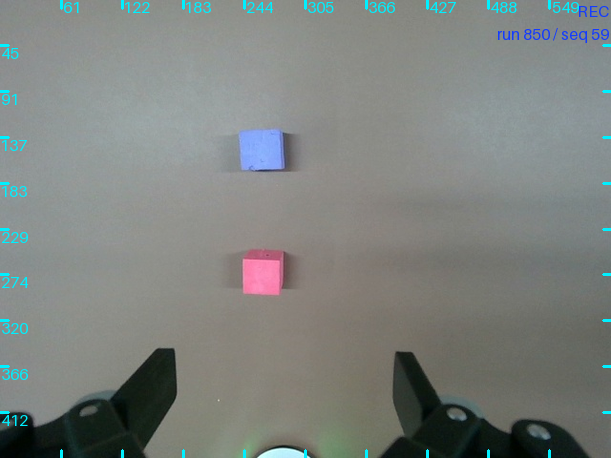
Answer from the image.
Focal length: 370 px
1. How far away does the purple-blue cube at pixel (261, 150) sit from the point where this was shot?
0.556 metres
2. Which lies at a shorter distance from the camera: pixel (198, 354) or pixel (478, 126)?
pixel (478, 126)
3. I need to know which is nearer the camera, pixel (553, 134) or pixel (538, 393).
pixel (553, 134)
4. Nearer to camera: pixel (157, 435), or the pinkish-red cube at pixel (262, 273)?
the pinkish-red cube at pixel (262, 273)
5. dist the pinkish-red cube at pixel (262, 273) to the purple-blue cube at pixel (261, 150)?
0.193 metres
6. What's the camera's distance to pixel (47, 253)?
0.659 metres
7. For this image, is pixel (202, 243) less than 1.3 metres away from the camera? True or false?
true
